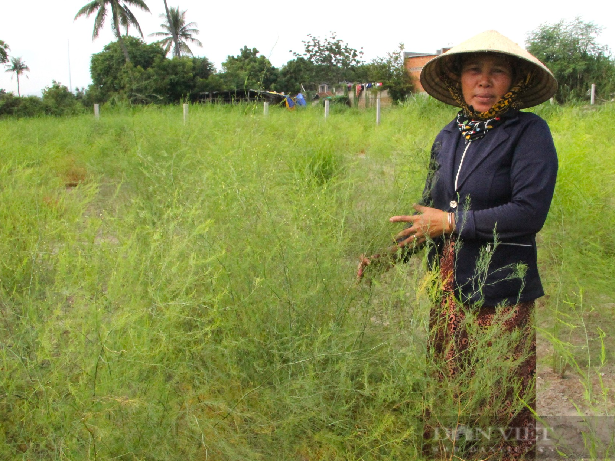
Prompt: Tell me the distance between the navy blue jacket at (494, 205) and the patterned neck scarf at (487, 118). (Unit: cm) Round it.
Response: approx. 29cm

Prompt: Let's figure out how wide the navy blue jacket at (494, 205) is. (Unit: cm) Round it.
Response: approx. 42cm

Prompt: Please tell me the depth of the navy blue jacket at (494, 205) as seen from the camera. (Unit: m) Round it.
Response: approx. 2.62m

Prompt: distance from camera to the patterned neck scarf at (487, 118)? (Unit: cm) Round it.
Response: approx. 263cm

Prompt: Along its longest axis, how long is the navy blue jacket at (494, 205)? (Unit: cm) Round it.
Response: approx. 63cm

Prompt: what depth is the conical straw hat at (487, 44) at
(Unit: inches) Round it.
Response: approx. 103in

